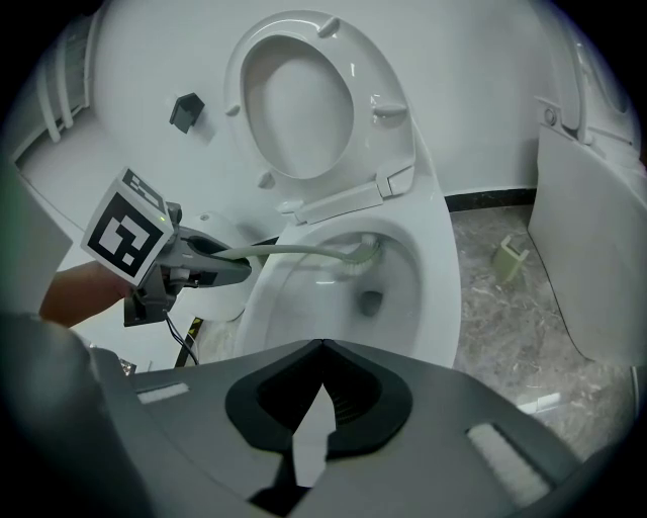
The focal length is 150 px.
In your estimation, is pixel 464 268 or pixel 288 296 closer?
pixel 288 296

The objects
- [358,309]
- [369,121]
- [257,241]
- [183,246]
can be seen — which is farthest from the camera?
[257,241]

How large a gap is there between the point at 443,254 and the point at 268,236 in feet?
3.976

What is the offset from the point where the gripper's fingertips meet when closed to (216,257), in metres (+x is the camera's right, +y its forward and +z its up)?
(-0.126, 0.066, 0.057)

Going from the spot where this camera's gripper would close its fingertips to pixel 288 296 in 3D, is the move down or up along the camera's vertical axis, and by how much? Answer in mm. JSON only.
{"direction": "down", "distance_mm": 33}

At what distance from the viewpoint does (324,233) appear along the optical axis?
1.119ft

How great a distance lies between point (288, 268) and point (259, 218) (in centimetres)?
86.3

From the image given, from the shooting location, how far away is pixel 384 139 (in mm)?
201

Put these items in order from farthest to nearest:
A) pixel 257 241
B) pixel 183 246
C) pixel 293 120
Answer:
pixel 257 241
pixel 293 120
pixel 183 246

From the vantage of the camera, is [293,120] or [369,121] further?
[293,120]

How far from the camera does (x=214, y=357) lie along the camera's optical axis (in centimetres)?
88.0

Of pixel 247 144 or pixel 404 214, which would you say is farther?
pixel 247 144

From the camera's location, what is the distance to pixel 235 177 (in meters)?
0.799

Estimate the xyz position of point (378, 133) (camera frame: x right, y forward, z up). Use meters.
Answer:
(0.091, 0.196, 0.205)

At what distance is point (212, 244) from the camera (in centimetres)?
19.5

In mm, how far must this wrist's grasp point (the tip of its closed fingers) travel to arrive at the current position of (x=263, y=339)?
213

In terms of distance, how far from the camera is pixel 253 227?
1.145 m

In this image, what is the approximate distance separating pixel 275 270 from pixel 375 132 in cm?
32.4

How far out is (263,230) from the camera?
3.790 ft

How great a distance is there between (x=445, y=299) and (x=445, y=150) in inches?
25.60

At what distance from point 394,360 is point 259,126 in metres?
0.434

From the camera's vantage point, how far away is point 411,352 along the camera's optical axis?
118mm

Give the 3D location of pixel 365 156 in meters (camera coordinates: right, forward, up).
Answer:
(0.075, 0.227, 0.179)

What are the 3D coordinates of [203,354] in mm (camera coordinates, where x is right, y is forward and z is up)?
(-994, 981, -793)

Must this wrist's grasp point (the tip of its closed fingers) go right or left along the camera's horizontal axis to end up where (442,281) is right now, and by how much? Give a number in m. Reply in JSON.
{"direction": "right", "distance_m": 0.135}

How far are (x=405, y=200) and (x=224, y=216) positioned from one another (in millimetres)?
1282

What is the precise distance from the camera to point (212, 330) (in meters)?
1.113
